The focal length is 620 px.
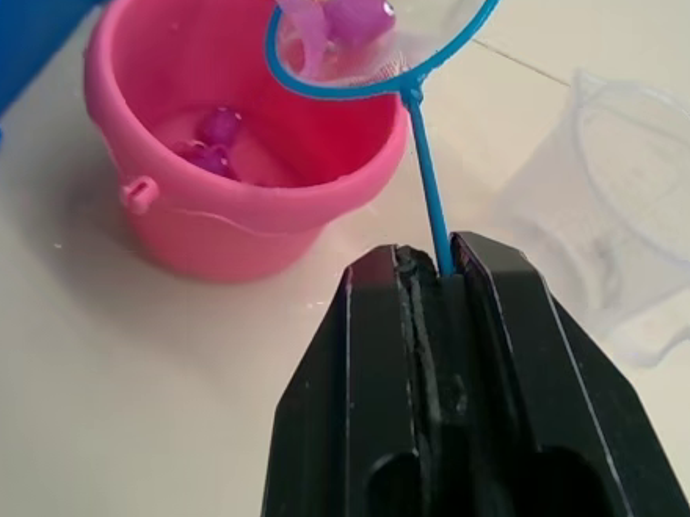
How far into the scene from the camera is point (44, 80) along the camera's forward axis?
277 mm

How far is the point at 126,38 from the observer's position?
8.27 inches

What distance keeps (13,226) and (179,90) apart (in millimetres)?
83

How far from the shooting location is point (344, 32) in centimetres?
18.7

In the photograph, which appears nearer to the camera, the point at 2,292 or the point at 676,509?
the point at 676,509

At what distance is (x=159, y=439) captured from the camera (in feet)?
0.74

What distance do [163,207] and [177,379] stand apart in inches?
2.83

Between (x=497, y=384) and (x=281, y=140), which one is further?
(x=281, y=140)

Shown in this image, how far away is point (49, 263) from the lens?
9.56 inches

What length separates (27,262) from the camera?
0.787 feet

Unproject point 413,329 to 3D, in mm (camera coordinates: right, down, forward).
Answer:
(8, 8, 71)

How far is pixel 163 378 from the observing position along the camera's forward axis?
237 millimetres

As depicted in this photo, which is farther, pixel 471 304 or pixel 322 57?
pixel 322 57

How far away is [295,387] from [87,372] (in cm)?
18.7

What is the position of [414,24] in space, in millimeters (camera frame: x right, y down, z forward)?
(21, -69, 177)

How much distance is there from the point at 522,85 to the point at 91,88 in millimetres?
274

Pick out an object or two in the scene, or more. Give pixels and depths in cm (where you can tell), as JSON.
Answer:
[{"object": "pink bucket", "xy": [256, 149], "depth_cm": 27.7}, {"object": "clear cup", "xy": [662, 204]}]

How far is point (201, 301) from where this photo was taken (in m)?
0.25
